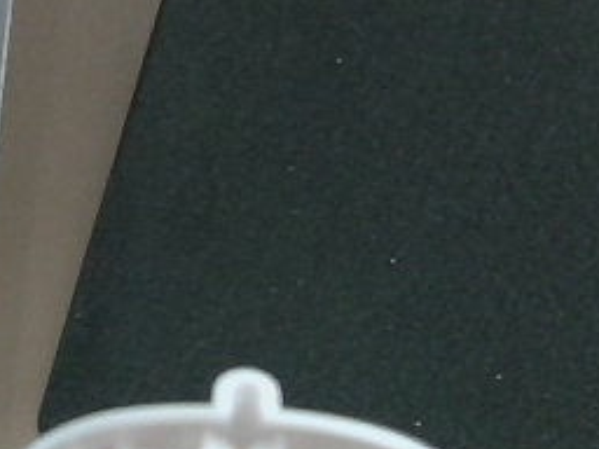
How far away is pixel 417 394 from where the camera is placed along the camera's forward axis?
283 mm

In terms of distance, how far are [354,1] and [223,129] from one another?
4.4 centimetres

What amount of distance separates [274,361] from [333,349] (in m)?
0.015

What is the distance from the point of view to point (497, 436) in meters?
0.290

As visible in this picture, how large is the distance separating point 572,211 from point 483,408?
0.055 metres

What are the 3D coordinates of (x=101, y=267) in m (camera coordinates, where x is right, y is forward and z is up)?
(-0.047, 0.257, -0.010)

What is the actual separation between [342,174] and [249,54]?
1.47 inches

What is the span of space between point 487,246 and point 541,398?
0.043 meters

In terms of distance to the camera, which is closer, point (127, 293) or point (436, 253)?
point (127, 293)

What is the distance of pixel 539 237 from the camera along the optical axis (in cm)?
28.7

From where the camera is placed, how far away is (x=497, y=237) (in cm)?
28.4

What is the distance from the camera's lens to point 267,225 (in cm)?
26.7

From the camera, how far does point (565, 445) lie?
295 millimetres

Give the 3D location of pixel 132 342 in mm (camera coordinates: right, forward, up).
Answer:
(-40, 261, -29)

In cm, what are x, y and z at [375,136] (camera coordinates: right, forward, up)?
(1.8, 27.2, 2.1)

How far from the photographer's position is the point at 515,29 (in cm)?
27.9

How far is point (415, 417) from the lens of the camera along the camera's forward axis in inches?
11.15

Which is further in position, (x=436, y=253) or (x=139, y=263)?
(x=436, y=253)

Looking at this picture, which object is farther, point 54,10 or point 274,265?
point 274,265

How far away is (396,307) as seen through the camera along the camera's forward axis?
27.8 centimetres

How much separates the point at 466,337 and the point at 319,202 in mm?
52
